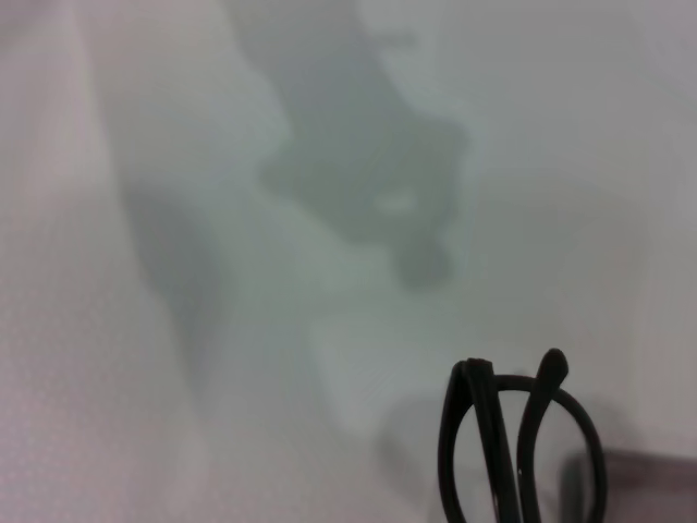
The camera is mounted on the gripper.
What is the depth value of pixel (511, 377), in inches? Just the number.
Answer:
10.0
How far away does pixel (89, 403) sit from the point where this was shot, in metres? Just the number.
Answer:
0.211
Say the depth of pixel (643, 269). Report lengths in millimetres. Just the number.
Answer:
288
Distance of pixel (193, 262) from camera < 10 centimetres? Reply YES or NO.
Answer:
NO.
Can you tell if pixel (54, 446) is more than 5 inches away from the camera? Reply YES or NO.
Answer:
YES.
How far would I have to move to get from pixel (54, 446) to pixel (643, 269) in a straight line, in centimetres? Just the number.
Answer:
23.9
